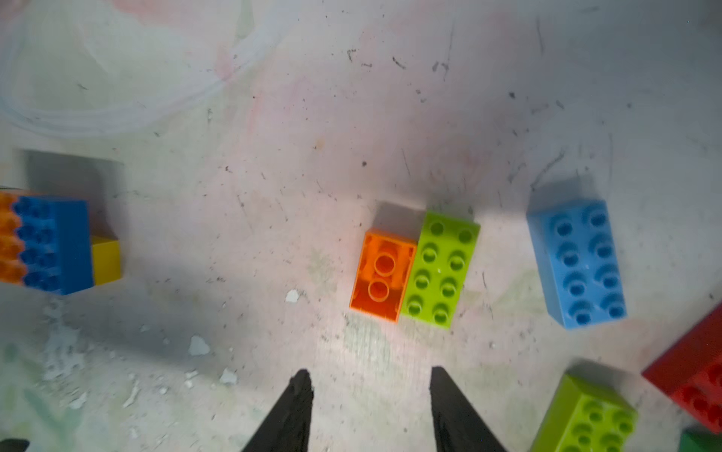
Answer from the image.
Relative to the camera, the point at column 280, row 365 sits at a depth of 21.3 cm.
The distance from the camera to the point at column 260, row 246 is 20.2 cm.
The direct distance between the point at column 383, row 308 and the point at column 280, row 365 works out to 11.3 cm.
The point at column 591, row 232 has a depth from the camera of 13.7 cm.
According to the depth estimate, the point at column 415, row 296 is 16.0 cm from the camera.
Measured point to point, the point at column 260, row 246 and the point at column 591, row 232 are 21.6 cm apart.
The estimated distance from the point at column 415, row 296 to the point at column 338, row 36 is 16.7 cm.
